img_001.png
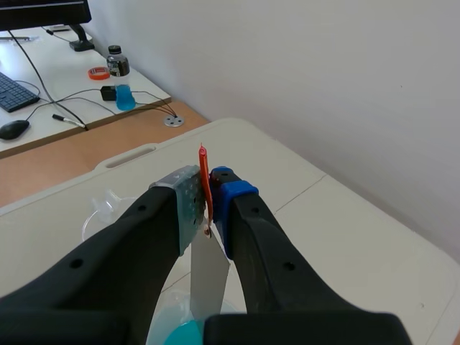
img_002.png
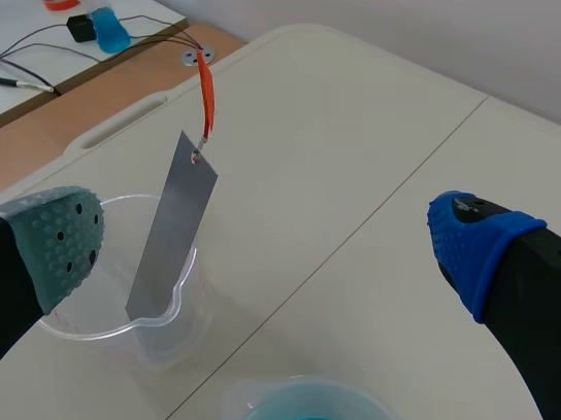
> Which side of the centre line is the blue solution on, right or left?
Left
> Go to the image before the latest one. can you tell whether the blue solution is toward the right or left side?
Left
